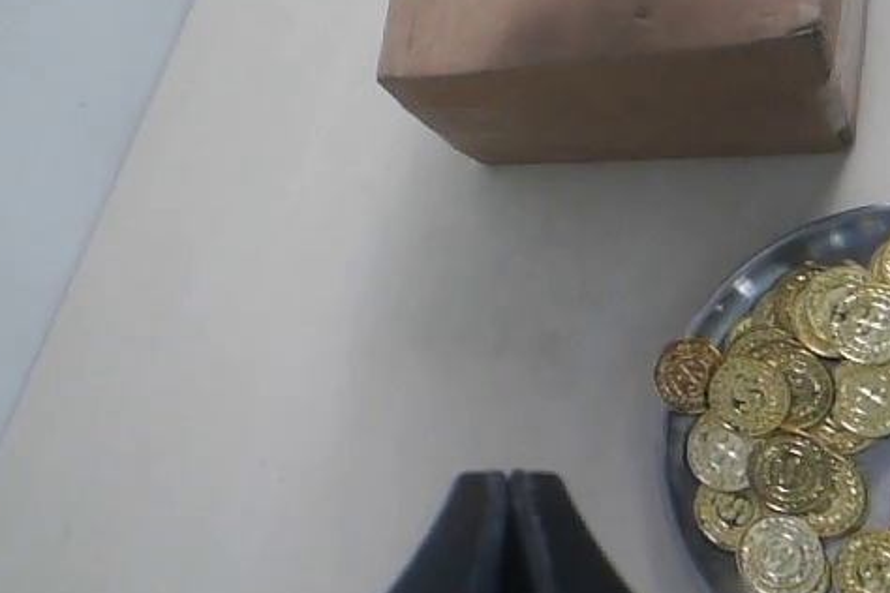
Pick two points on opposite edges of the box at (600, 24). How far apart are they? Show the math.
Actual span ≈ 20.5 cm
Edge pixels: (387, 24), (862, 24)
Apparent span = 862 − 387 = 475 px
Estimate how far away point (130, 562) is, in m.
0.561
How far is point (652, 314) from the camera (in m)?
0.440
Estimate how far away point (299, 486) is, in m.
0.514
